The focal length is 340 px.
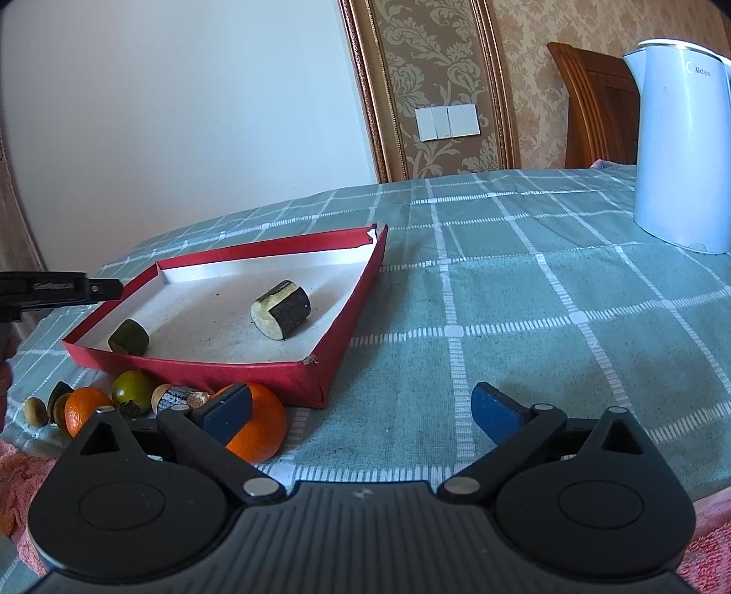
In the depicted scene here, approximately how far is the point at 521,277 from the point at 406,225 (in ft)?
0.607

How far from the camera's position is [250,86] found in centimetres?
75.8

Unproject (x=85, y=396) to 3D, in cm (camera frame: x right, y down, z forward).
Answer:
(-18.8, 6.2, 16.9)

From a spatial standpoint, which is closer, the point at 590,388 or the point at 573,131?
the point at 590,388

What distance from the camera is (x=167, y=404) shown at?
160 millimetres

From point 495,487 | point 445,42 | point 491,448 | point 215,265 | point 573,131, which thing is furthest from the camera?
point 573,131

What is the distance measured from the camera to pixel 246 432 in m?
0.147

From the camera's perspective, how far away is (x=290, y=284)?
254mm

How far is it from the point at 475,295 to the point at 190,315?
10.64 inches

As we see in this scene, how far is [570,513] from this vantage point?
43 mm

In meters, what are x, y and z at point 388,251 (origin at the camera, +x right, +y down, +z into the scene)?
(0.028, -0.057, 0.357)

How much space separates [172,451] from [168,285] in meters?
0.400

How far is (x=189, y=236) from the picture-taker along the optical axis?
643 millimetres

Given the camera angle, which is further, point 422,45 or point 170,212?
point 170,212

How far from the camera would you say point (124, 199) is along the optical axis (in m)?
0.842

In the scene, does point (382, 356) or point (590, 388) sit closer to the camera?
point (590, 388)

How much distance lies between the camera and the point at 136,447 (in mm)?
61

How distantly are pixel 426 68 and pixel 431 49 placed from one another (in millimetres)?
59

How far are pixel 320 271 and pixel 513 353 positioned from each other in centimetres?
20.9

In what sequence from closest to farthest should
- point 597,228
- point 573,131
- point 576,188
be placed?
point 597,228 < point 576,188 < point 573,131

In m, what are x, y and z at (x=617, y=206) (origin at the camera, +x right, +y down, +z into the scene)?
(0.355, -0.136, 0.363)

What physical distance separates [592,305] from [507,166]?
0.809 meters

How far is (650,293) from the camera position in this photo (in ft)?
0.663
